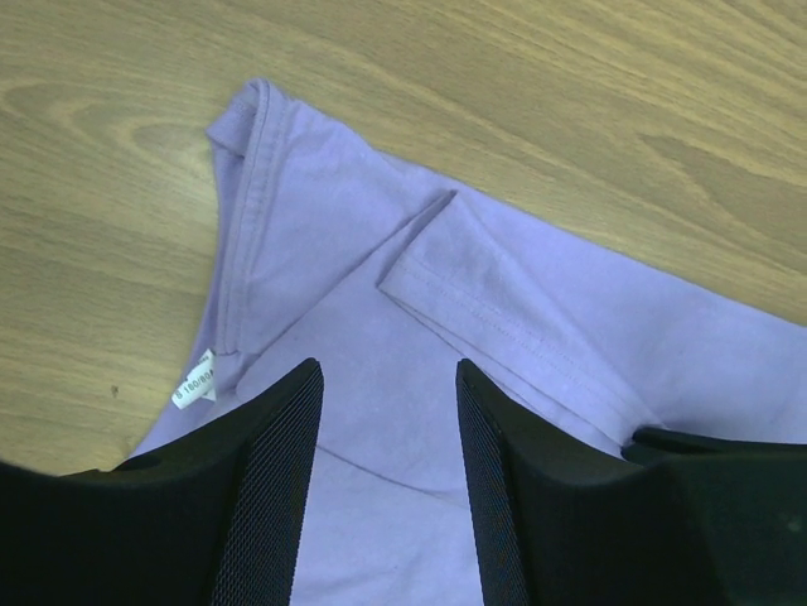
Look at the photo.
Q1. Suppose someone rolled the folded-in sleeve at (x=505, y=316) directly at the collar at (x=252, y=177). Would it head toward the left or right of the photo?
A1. left

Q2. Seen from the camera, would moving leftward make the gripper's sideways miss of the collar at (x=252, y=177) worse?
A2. no

